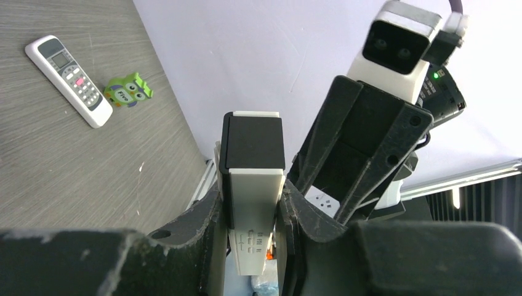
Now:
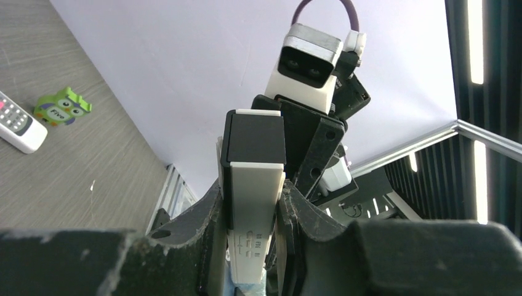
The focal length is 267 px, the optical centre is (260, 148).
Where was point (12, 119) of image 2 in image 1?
[87, 95]
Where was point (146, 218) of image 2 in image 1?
[182, 207]
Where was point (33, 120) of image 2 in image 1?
[103, 98]
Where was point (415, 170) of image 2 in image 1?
[458, 207]
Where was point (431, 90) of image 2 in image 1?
[495, 123]
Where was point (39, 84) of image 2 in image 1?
[111, 67]
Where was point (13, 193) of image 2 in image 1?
[78, 161]
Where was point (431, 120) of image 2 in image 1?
[489, 155]
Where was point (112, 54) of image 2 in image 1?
[174, 48]
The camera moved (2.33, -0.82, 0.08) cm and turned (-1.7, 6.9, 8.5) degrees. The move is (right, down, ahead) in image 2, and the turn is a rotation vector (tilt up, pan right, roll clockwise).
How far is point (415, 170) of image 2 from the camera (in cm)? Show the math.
Match in image 1: (458, 207)
Lens distortion: small
Corrected for the turn = (458, 207) rotated by (1.7, -6.9, -8.5) degrees = (417, 169)
Parallax in x = 417 - 415 = 2 px, too small to triangulate
Depth: about 381.6 cm
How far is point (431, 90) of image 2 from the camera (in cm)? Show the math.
Match in image 1: (495, 123)
Lens distortion: small
Corrected for the turn = (495, 123) rotated by (1.7, -6.9, -8.5) degrees = (438, 88)
Parallax in x = 438 - 431 = 7 px, too small to triangulate
Depth: about 84.6 cm
